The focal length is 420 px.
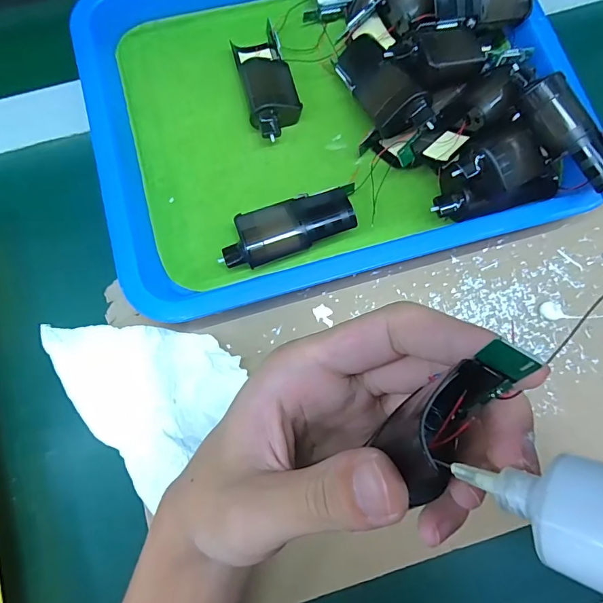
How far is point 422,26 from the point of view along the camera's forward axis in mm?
288

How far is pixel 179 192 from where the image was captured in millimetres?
303

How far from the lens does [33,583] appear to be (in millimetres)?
257

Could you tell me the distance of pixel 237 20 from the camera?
13.03 inches

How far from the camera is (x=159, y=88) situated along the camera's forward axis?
32.1cm

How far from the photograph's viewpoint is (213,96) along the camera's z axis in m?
0.317

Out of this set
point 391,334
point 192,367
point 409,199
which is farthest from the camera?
point 409,199

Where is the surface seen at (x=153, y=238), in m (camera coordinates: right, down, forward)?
(-0.101, -0.043, 0.289)

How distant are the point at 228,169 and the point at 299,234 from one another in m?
0.082

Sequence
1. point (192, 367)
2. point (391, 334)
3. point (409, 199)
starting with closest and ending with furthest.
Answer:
point (391, 334) → point (192, 367) → point (409, 199)

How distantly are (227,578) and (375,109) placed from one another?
0.944 ft

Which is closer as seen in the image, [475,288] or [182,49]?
[475,288]

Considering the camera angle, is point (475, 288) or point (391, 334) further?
point (475, 288)

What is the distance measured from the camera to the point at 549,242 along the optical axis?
0.296m

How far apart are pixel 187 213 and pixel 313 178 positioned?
0.307 feet

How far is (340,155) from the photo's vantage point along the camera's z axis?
1.017 feet

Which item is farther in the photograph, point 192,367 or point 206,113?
point 206,113

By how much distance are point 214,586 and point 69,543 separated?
15.5 centimetres

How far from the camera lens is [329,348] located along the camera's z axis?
0.142 metres

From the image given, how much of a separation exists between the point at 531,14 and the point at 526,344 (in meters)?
0.238

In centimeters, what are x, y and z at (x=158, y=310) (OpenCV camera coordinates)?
(-8.6, 0.6, 25.7)

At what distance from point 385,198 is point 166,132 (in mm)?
167

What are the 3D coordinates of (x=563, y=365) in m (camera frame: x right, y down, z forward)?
(0.169, 0.041, 0.273)
